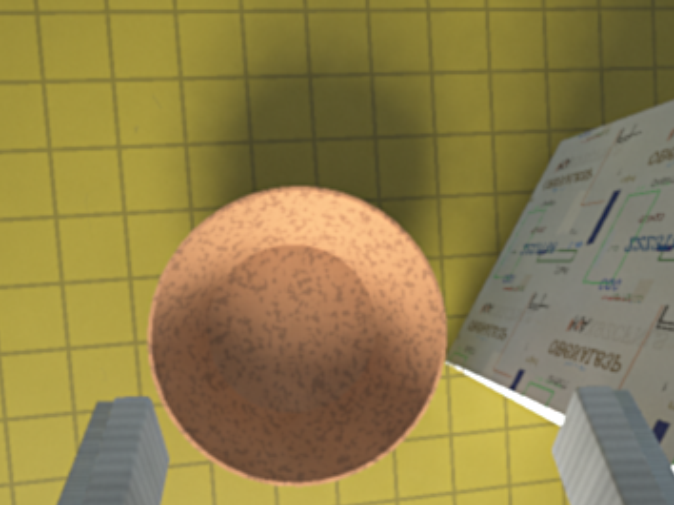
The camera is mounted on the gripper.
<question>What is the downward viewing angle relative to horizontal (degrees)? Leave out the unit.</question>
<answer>80</answer>
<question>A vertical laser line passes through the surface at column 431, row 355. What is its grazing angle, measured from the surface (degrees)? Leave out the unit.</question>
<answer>27</answer>
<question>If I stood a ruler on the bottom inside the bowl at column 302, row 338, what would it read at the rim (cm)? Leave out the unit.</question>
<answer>3.0</answer>
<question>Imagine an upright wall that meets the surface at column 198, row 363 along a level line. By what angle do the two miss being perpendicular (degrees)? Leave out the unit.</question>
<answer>59</answer>
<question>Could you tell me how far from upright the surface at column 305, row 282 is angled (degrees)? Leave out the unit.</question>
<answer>90</answer>
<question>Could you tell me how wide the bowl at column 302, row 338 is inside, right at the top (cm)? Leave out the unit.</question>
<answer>9.9</answer>
